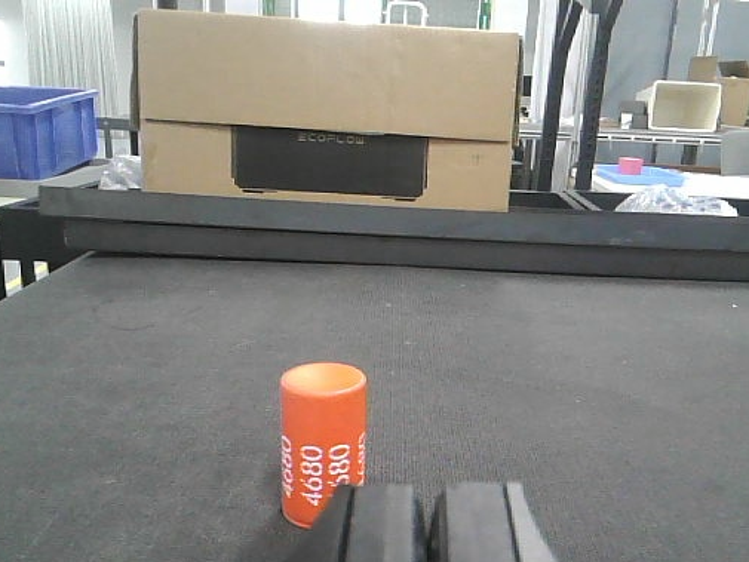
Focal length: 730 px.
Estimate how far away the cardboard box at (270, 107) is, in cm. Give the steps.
Real span ≈ 46.3 cm
Edges: (133, 100), (518, 121)
Span in pixels = √((518 − 133)² + (121 − 100)²) = 386 px
Distance = focal length × real span / span in pixels = 730 × 46.3 / 386 = 87.6 cm
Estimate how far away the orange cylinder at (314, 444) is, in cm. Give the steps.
Real span ≈ 4.4 cm
Edges: (281, 444), (365, 444)
Span in pixels = 365 − 281 = 84 px
Distance = focal length × real span / span in pixels = 730 × 4.4 / 84 = 38.2 cm
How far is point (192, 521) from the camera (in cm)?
38.9
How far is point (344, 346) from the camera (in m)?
0.646
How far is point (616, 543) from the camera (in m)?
0.387
